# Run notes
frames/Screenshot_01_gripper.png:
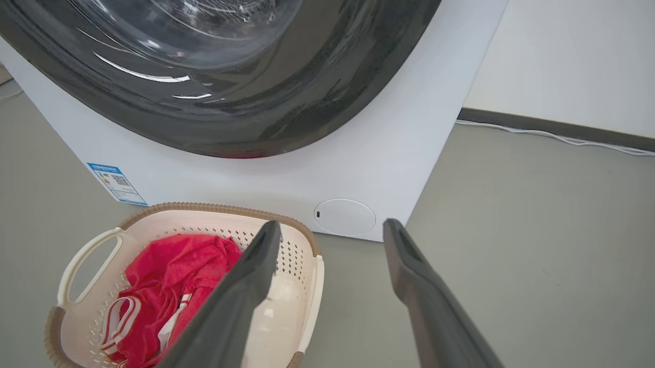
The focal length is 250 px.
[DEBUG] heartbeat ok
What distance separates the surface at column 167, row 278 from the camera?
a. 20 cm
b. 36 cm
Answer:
b.
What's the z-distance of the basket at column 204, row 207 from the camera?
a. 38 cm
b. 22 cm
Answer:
a.
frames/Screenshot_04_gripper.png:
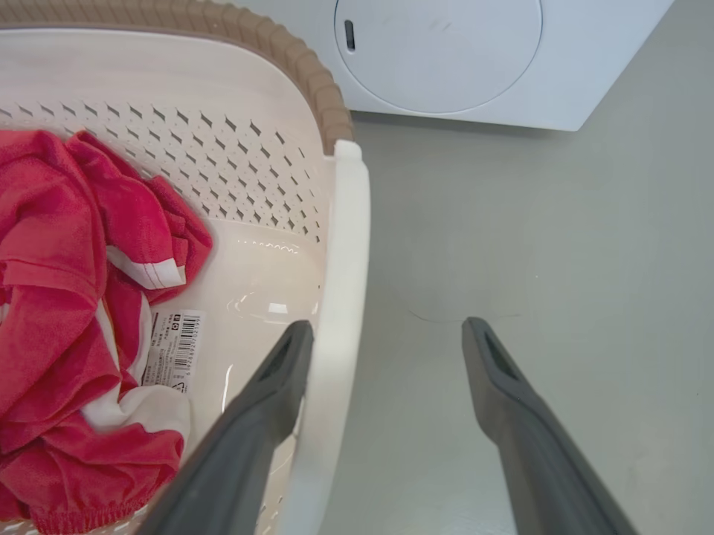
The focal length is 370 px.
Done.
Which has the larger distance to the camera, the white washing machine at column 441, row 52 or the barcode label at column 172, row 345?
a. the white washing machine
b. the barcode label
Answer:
b.
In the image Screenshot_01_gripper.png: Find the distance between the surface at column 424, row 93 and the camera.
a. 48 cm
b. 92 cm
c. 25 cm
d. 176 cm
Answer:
c.
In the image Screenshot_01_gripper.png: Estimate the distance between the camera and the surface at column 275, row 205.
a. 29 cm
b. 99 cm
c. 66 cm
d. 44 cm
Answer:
d.
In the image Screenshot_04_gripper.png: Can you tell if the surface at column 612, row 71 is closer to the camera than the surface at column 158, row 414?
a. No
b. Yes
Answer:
b.
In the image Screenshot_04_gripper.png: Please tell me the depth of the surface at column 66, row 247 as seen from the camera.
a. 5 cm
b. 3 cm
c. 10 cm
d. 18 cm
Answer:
d.
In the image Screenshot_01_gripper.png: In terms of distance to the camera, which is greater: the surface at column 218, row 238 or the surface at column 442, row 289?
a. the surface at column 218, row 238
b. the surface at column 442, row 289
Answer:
a.
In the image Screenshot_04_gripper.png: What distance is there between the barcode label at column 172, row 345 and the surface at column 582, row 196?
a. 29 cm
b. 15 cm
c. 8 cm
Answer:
a.
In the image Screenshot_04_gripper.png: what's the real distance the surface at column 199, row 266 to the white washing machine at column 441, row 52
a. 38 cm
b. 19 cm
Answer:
b.
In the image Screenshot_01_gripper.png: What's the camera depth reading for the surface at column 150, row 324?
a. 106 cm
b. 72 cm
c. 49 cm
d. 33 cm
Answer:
d.
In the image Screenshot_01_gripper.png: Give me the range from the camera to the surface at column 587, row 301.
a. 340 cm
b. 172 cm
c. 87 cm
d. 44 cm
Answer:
d.
